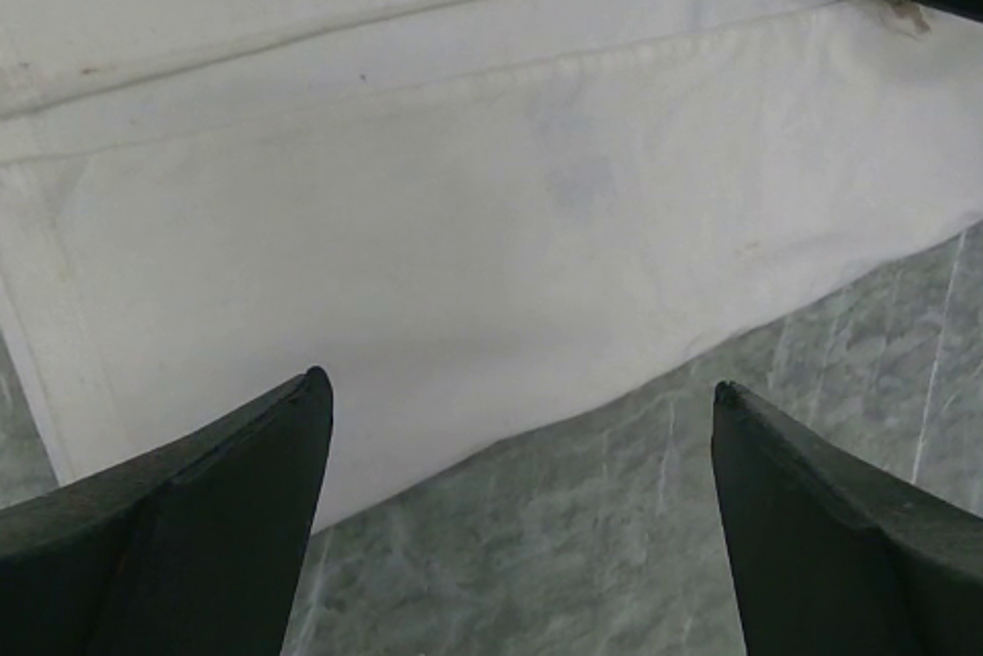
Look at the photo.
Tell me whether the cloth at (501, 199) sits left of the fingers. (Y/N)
Y

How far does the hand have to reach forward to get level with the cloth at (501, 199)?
around 5.4 inches

